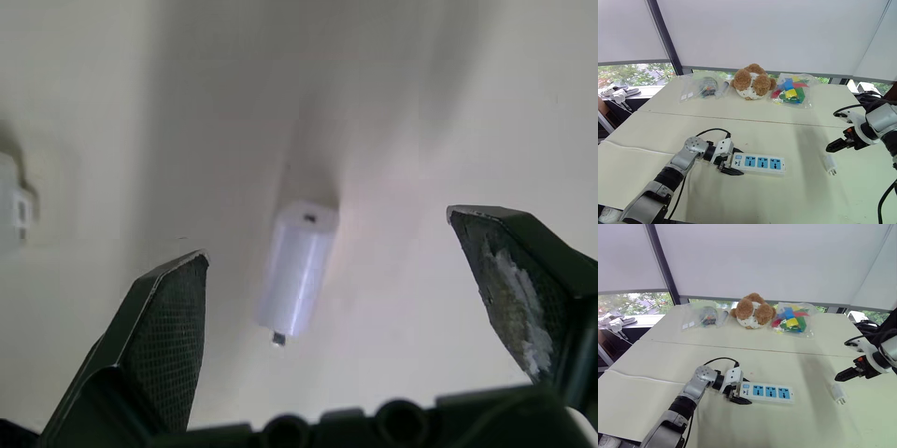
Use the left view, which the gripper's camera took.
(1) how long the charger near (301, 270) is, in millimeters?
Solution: 63mm
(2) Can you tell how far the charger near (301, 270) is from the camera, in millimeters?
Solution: 148mm
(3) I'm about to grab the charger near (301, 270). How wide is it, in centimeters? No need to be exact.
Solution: 2cm
